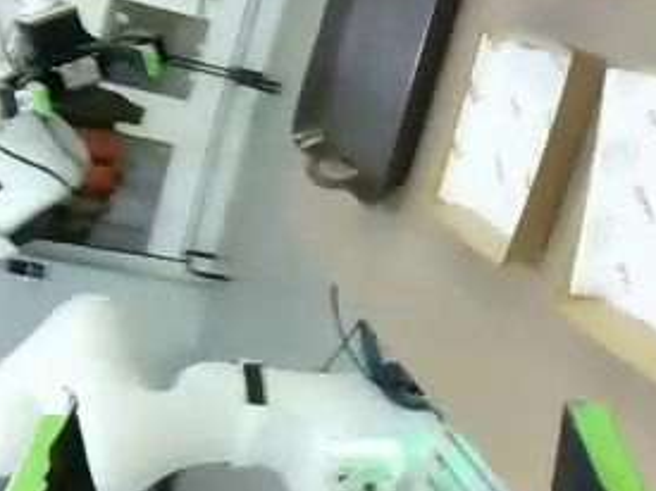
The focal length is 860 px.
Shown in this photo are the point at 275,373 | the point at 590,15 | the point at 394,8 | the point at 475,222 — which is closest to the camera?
the point at 590,15

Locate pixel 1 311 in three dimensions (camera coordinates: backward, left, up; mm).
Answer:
(-4133, 1634, -344)

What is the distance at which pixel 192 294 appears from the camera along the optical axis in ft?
14.505

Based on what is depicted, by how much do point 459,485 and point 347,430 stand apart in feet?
0.494

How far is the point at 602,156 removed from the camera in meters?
0.462

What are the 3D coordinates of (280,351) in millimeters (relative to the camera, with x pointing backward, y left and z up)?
(-3426, 188, -423)

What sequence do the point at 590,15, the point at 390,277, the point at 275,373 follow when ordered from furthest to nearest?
the point at 275,373 → the point at 390,277 → the point at 590,15

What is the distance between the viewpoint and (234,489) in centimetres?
354.2

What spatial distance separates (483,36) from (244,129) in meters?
3.718

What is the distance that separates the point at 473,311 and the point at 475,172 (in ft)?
0.328

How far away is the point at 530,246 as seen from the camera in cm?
55.4

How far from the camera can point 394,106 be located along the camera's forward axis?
0.789 m

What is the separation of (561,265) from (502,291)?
65mm

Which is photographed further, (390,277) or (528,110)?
(390,277)

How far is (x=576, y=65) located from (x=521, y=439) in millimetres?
239

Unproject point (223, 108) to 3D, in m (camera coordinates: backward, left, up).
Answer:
(-4.216, 0.517, 0.675)

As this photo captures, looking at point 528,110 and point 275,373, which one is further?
point 275,373

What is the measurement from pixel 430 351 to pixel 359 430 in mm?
301

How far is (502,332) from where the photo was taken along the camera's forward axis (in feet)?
1.915

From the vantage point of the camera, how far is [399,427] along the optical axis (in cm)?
95.0

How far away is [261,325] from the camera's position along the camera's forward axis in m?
3.730

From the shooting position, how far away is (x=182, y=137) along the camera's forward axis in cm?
419.6

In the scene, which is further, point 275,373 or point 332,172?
point 275,373
